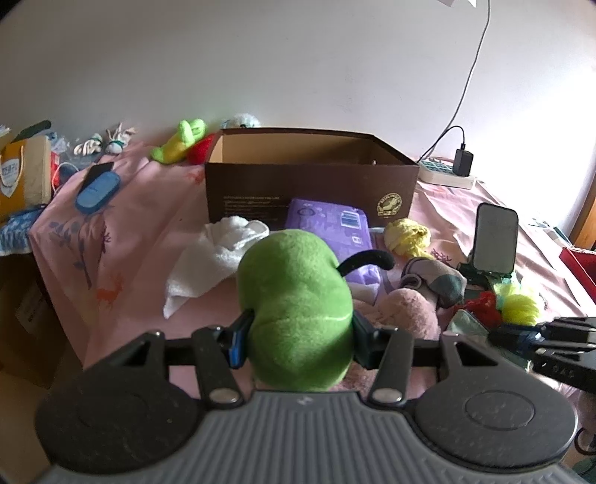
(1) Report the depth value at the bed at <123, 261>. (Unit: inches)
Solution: Estimated at 14.7 inches.
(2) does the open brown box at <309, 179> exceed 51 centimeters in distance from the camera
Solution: No.
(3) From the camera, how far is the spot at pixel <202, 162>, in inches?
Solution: The spot at pixel <202, 162> sits about 25.5 inches away.
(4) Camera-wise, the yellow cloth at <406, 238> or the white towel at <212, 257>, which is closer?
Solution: The white towel is closer.
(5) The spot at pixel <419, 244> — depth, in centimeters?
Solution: It's about 35.5 centimeters away.
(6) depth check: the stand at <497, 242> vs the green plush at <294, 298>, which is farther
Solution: The stand lies farther out.
